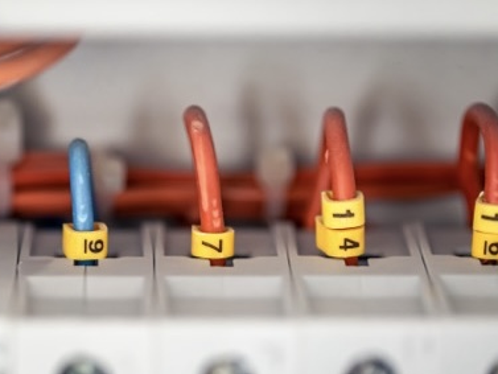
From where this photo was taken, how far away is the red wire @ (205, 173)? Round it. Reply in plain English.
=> Looks like 31cm.
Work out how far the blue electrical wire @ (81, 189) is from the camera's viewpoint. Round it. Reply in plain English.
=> 31cm.
